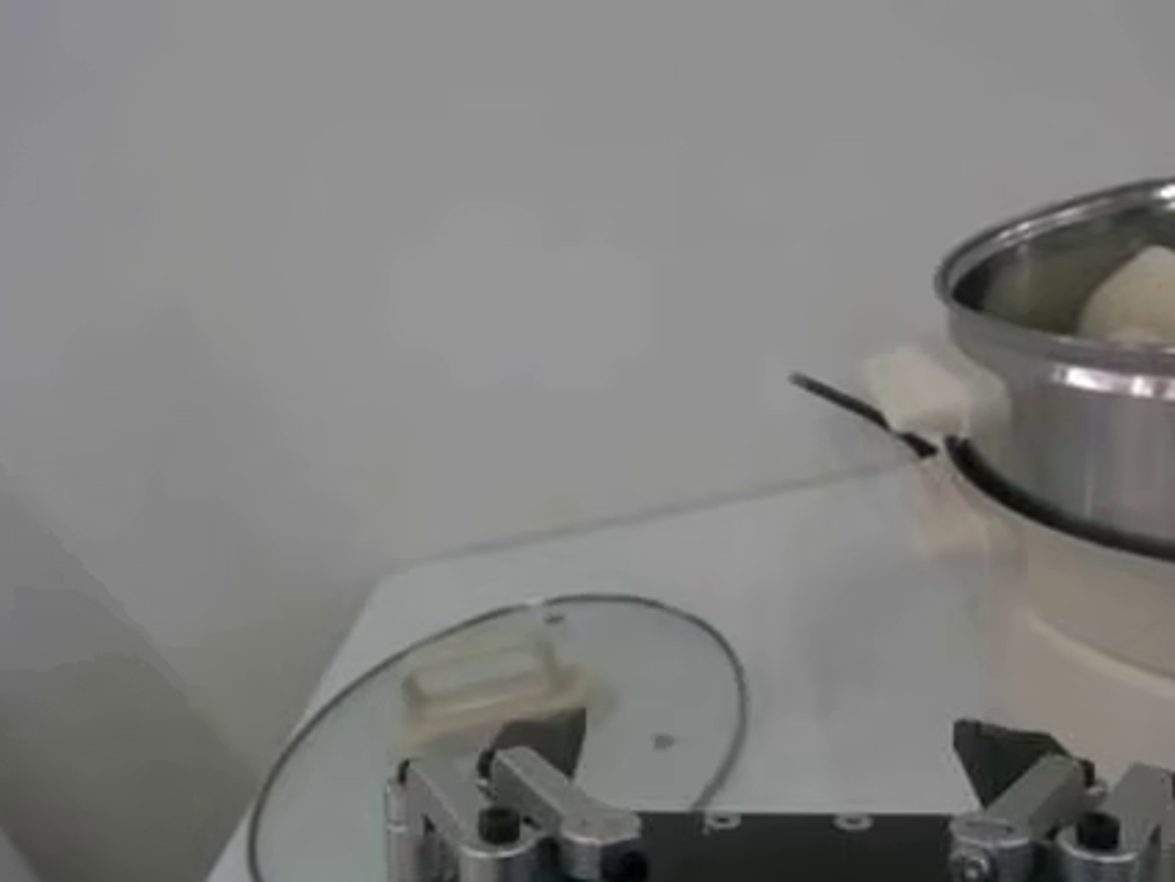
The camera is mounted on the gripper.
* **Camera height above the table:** 32.2 cm
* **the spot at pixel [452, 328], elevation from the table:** 17.8 cm
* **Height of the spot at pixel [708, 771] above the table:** 0.0 cm
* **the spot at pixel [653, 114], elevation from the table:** 28.9 cm
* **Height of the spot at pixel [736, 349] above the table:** 12.0 cm
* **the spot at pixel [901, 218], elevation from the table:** 18.9 cm
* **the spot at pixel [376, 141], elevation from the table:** 30.9 cm
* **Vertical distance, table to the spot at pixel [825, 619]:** 0.0 cm
